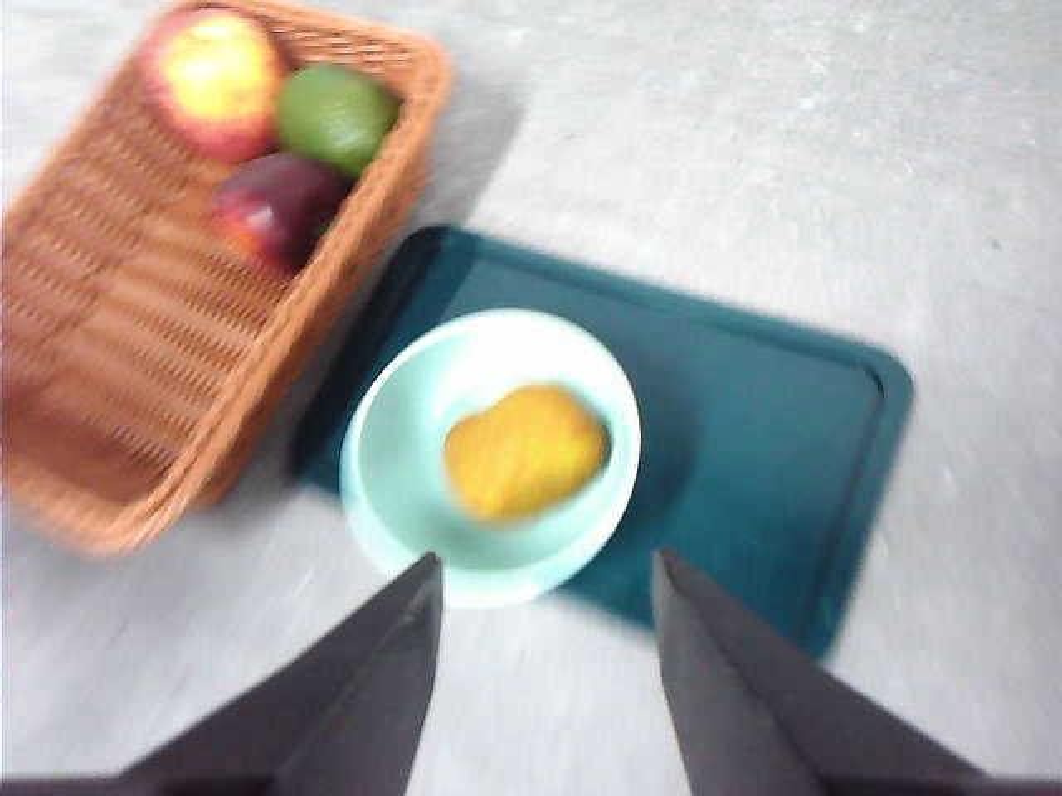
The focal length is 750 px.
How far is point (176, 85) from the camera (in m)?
0.38
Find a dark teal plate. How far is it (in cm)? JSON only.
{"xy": [772, 418], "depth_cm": 34.1}
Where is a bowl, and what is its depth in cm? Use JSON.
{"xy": [404, 513], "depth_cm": 32.3}
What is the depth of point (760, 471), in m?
0.33
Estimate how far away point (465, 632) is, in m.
0.33
